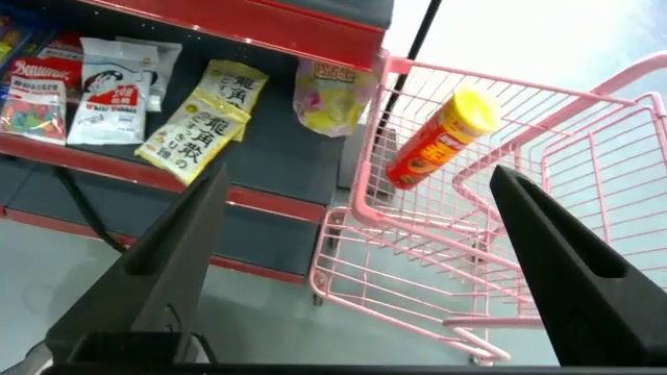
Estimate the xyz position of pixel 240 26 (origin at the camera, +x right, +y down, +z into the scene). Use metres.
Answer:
(-0.082, -0.145, 0.306)

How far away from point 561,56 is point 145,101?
2.188m

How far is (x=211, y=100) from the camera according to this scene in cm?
70.0

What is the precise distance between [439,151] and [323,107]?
0.279 metres

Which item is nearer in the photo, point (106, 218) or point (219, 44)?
point (219, 44)

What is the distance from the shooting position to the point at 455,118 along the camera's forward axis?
433 mm

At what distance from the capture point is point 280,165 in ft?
2.251

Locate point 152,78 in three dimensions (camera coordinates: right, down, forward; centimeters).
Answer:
(-36.2, -22.2, 68.9)

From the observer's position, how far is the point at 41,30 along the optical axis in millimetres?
711

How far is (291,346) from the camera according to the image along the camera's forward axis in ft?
3.342

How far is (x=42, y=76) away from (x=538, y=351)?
156.5 centimetres

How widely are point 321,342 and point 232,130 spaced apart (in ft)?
2.294

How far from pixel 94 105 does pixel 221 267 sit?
59.6 centimetres

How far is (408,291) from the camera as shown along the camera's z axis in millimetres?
1147

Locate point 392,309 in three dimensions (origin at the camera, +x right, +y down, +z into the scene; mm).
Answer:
(195, 392, 1101)

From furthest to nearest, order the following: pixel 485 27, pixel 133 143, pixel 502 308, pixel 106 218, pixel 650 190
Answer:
pixel 485 27, pixel 650 190, pixel 502 308, pixel 106 218, pixel 133 143

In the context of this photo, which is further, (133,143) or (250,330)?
(250,330)

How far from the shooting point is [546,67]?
74.14 inches

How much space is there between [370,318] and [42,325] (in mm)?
926

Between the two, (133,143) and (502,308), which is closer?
(133,143)

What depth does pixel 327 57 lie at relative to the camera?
1.031 ft

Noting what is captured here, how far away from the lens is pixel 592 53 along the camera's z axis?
1.998 m

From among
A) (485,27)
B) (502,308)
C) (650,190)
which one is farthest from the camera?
(485,27)
